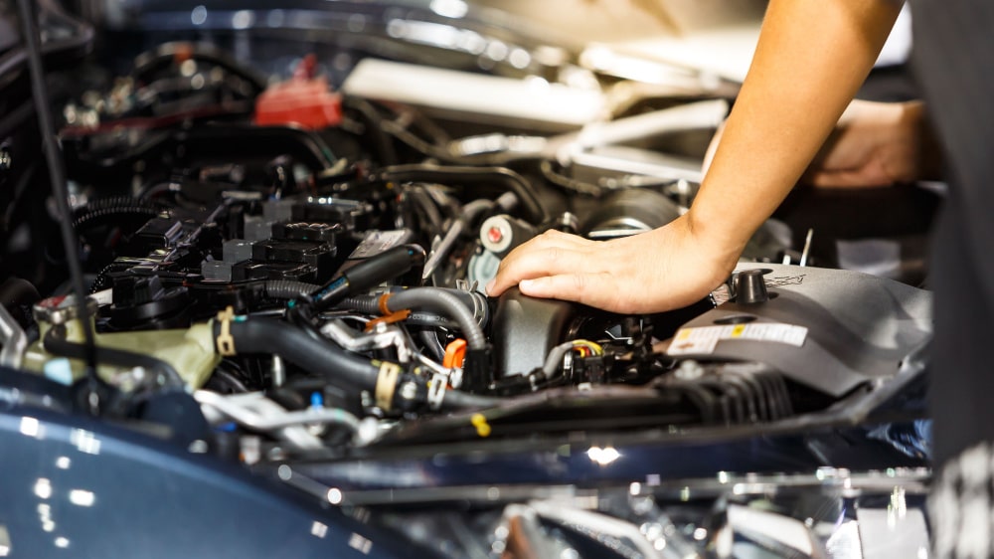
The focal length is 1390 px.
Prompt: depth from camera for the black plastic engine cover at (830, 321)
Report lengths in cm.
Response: The black plastic engine cover at (830, 321) sits about 96.1 cm away.

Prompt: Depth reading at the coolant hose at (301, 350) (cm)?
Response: 94.4 cm, roughly.

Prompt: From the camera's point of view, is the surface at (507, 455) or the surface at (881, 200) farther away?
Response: The surface at (881, 200) is deeper.

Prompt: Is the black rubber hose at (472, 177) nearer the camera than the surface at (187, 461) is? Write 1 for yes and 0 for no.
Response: 0

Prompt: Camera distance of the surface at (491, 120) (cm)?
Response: Looks like 163.3 cm.

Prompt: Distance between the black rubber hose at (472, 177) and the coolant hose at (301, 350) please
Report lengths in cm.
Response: The distance is about 40.6 cm.

